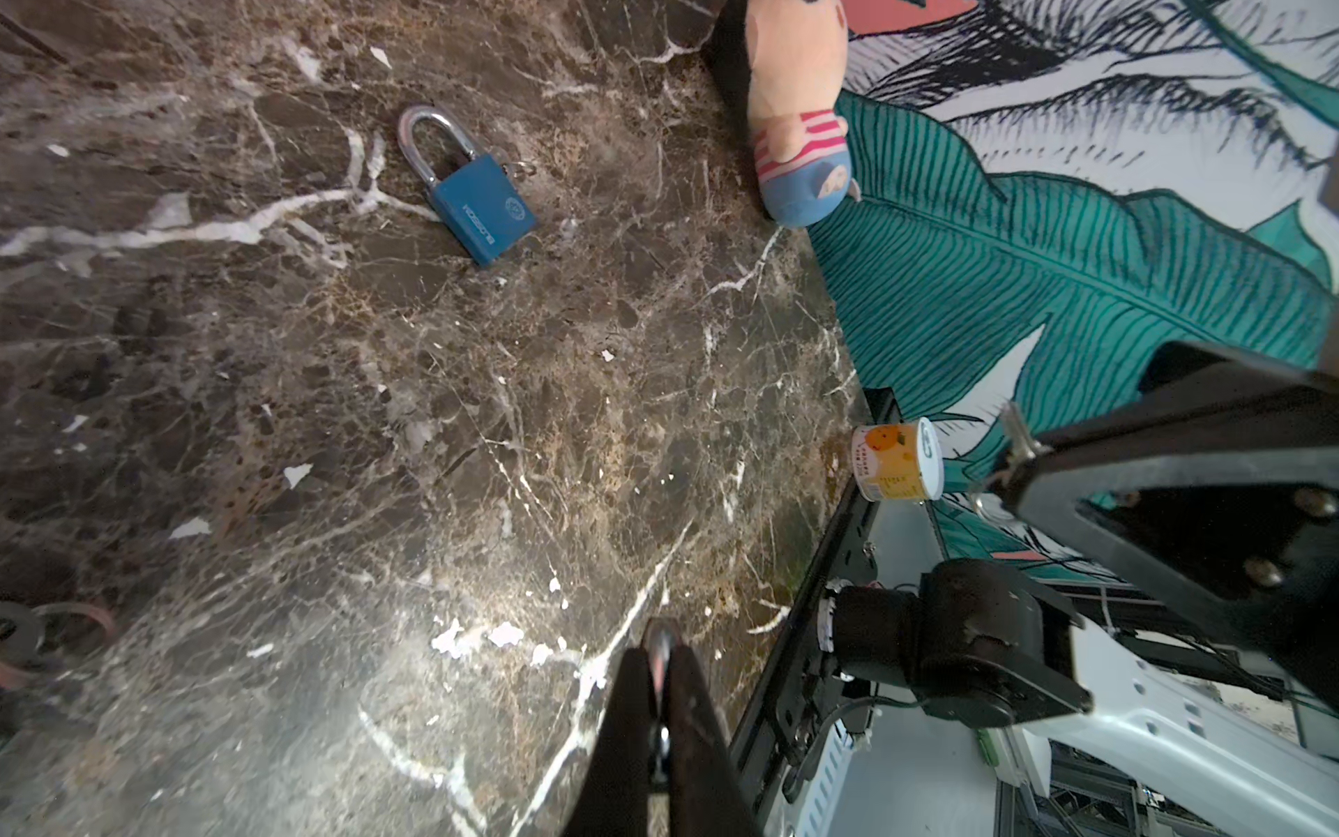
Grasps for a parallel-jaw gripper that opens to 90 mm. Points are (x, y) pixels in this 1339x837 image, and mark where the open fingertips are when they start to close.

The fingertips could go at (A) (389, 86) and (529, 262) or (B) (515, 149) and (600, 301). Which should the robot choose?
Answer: A

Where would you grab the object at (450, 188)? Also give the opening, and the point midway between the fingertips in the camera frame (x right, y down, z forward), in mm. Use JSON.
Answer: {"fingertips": [[382, 89], [538, 251]], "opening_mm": 85, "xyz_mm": [-86, -96, 215]}

